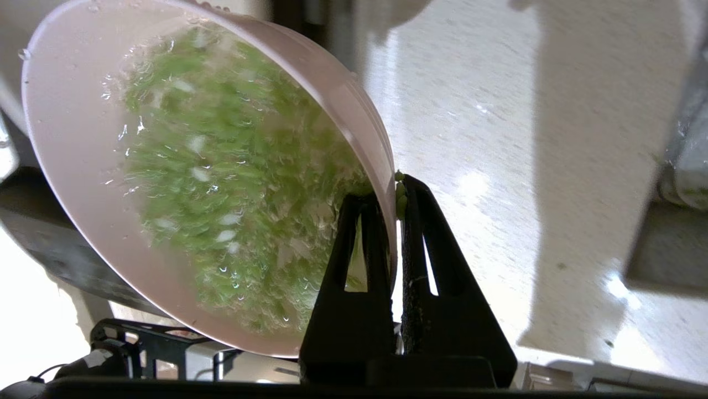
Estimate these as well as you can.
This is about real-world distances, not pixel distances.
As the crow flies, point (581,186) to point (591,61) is 10.4 centimeters.
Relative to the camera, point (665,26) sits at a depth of 26.3 centimeters.
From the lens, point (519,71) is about 30.1 centimeters away.
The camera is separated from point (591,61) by 28.4 centimeters.
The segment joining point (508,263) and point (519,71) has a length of 18.4 centimeters.
